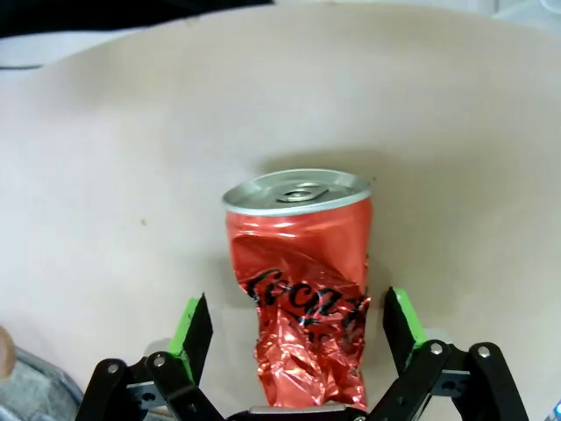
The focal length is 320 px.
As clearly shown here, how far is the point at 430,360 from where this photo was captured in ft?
0.280

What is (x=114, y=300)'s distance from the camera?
7.36 inches

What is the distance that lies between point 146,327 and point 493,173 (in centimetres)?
21.4

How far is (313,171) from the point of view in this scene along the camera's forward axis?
0.125 metres

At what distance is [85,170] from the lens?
0.154 m

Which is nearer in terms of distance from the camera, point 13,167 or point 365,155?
point 365,155

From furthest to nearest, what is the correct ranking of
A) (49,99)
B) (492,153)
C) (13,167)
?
(13,167) > (49,99) > (492,153)

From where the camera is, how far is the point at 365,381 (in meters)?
0.171

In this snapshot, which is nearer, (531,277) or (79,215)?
(531,277)

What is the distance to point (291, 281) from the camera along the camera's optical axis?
0.343ft

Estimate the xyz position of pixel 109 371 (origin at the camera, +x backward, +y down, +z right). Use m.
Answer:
(-0.087, 0.050, -0.056)

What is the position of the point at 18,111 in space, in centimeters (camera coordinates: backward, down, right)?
(-14.9, -6.9, -16.9)

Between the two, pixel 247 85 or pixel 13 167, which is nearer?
pixel 247 85

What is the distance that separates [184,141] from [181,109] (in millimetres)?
15

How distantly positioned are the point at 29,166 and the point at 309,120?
7.13 inches

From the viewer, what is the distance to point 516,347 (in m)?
0.143

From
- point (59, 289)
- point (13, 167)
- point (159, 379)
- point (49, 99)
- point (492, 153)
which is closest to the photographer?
point (159, 379)

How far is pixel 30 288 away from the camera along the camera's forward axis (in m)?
0.212

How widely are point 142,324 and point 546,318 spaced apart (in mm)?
253

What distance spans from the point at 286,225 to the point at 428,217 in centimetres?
7.0

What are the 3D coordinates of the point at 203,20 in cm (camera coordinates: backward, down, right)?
(-11.6, -8.4, -3.2)

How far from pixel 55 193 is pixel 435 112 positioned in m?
0.210

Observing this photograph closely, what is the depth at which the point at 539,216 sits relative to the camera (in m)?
0.116
